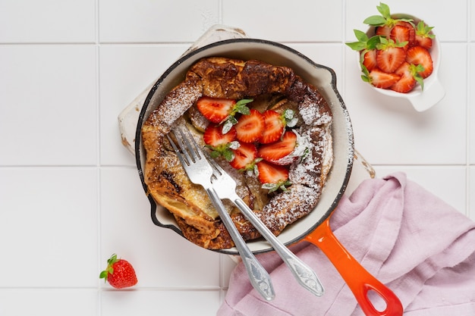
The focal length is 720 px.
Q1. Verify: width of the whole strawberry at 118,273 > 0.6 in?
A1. Yes

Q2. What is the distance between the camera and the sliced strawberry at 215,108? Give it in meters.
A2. 0.689 m or so.

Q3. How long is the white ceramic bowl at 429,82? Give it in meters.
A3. About 0.100 m.

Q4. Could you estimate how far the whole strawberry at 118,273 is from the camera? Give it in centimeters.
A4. Somewhere near 75.4 cm.

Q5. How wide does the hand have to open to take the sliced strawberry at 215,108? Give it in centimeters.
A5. roughly 2.3 cm

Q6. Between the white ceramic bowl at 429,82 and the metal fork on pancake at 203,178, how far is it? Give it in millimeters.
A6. 250 mm or so.

